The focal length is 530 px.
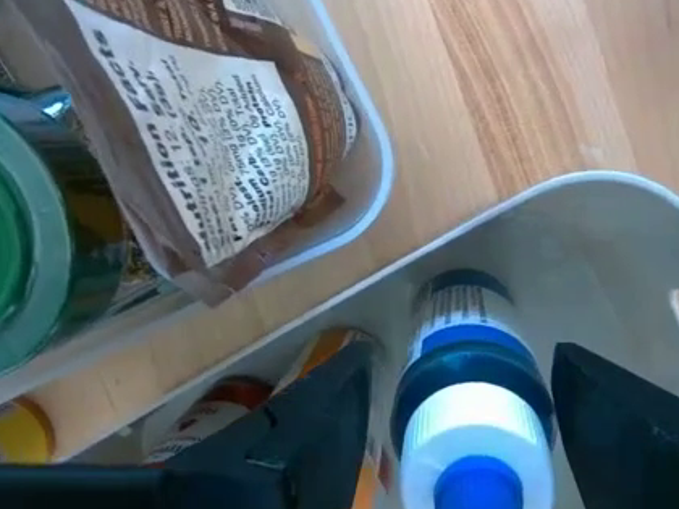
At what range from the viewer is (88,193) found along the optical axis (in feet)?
0.278

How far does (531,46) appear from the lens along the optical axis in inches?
6.65

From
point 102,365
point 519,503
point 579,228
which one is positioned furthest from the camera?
point 102,365

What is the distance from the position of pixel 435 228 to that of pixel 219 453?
132 millimetres

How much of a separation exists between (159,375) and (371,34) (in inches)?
5.70

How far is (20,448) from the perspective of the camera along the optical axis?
7.90 inches

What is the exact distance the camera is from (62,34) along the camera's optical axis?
7.5cm

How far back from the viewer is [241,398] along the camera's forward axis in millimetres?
184

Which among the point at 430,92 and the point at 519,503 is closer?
the point at 519,503

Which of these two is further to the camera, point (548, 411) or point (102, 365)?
point (102, 365)

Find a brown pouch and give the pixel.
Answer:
(214, 123)

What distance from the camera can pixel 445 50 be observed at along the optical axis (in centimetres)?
17.4

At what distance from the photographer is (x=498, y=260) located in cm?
17.4

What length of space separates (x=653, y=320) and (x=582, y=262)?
30mm

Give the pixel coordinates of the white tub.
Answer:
(650, 235)

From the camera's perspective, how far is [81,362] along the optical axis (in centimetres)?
20.6

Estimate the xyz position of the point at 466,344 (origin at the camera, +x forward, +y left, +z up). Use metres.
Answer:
(0.103, -0.026, -0.018)

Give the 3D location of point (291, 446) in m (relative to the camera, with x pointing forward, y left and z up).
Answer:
(0.063, 0.006, -0.023)

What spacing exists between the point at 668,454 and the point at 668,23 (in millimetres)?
158
